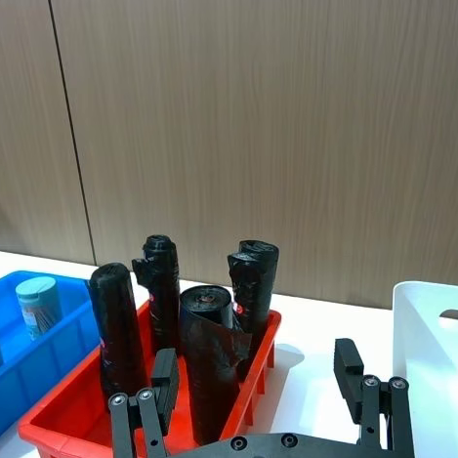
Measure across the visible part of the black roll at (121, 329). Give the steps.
Physical span ≈ 3.7 cm
Opposite edges: (99, 333), (138, 327)
Apparent span = √((138 − 99)² + (333 − 327)²) = 39 px
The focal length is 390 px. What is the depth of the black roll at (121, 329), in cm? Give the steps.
Depth = focal length × physical span / apparent span = 390 × 3.7 / 39 = 37.0 cm
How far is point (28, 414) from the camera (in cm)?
33.0
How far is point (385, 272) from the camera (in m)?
0.589
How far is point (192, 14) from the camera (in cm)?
54.1
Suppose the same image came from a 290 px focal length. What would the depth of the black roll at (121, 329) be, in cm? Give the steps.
Depth = focal length × physical span / apparent span = 290 × 3.7 / 39 = 27.5 cm
